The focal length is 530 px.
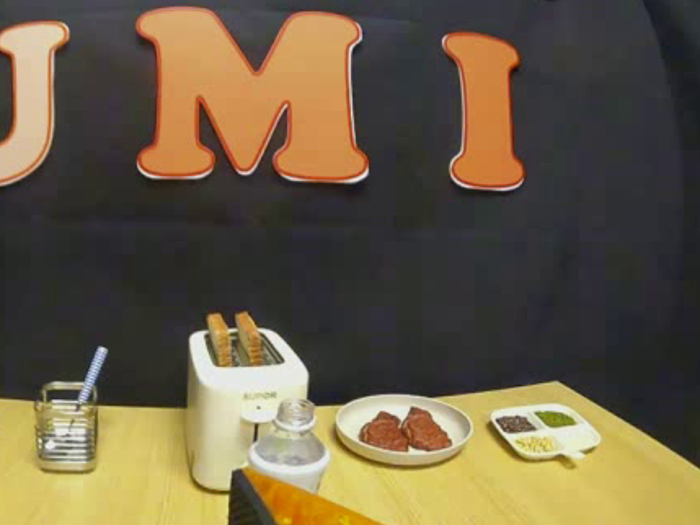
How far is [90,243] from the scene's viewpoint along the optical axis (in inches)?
28.27

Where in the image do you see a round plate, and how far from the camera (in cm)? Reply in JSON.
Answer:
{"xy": [403, 429], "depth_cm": 70.8}

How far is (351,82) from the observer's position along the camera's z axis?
80.3cm

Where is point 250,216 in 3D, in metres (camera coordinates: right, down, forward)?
(-0.144, -0.077, 0.772)

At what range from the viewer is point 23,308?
708 millimetres

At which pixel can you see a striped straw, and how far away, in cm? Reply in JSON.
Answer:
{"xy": [92, 374], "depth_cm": 58.9}

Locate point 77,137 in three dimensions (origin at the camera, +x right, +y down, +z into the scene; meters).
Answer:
(-0.387, -0.217, 0.691)

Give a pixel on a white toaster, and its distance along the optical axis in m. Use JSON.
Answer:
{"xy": [243, 408], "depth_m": 0.516}

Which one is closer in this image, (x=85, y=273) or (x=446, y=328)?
(x=85, y=273)

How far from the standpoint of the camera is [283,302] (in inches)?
31.69

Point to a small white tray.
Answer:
(545, 432)

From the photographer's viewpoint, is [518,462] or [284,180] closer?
[518,462]

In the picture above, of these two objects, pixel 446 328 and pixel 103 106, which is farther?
pixel 446 328

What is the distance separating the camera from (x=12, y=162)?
67.1cm

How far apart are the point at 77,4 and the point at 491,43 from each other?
717mm

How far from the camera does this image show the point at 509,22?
897 millimetres

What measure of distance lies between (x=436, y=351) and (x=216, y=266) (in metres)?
0.41

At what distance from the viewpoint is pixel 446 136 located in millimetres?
863

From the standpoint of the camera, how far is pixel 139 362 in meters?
0.76

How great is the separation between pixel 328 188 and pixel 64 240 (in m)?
0.41

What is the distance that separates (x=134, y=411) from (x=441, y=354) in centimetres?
51.2
